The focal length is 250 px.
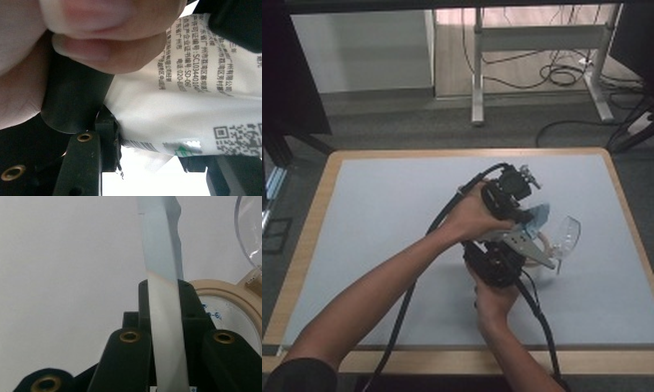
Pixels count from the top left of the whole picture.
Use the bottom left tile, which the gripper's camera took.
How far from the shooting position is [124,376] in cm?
6.2

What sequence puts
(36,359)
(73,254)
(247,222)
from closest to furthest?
(247,222)
(36,359)
(73,254)

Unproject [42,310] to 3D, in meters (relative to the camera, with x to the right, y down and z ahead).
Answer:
(-0.085, 0.016, 0.247)

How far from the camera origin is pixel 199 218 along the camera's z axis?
10.78 inches

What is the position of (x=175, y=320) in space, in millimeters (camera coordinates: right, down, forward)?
(15, 9, 85)

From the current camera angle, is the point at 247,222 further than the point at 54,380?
Yes

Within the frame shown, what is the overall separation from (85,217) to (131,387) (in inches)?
9.82

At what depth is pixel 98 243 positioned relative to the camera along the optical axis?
0.268 meters

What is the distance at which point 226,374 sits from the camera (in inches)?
2.41

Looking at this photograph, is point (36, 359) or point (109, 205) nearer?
point (36, 359)

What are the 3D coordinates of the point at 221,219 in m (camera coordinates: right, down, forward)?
(0.099, -0.082, 0.273)

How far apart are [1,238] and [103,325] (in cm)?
14.5

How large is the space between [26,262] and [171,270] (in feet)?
0.691

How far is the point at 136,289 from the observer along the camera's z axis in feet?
0.818

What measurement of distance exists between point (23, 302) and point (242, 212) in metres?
0.211

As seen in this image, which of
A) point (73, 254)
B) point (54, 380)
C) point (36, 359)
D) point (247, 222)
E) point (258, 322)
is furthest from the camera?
point (73, 254)

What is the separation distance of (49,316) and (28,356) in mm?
41

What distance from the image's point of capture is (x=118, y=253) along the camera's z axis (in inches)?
10.37

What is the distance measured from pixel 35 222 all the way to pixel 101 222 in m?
0.071

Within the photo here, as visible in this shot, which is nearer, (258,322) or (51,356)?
(258,322)

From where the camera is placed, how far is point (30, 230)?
276 millimetres

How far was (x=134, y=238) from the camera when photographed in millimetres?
268

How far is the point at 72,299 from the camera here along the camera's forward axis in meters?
0.249
